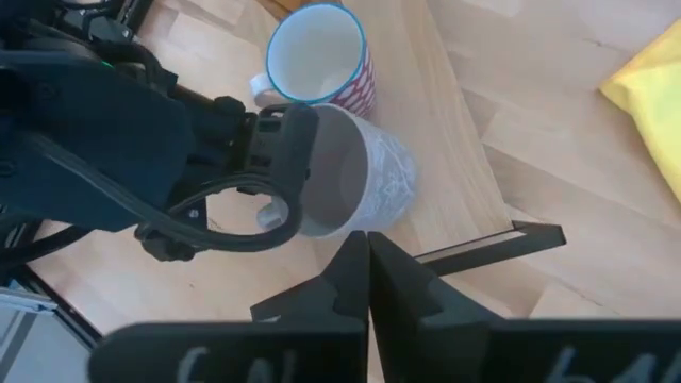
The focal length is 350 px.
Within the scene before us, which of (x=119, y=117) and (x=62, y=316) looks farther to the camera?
(x=62, y=316)

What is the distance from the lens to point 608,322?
0.036 metres

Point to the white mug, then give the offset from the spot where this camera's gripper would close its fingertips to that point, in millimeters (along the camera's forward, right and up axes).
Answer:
[320,57], offset (180, -28, 131)

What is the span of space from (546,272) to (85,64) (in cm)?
39.3

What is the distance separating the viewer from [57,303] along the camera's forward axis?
53.0cm

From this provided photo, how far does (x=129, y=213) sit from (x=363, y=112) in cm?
24.2

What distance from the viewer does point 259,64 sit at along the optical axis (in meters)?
0.470

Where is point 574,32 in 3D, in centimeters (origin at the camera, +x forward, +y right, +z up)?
(36.3, 24.6, 17.0)

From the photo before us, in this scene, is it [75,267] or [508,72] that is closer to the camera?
[508,72]

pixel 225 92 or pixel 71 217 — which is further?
pixel 225 92

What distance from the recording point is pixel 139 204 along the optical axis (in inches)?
5.45

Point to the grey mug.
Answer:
(367, 176)

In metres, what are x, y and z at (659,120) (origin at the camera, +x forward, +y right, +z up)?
(0.315, 0.291, 0.066)

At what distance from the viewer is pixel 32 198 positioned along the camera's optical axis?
12.2 centimetres

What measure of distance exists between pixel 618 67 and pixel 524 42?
0.308ft

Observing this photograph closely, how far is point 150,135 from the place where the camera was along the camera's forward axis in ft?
0.447

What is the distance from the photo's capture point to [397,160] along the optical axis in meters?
0.264

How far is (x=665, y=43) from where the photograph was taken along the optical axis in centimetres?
33.4

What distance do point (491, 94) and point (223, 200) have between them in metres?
0.355
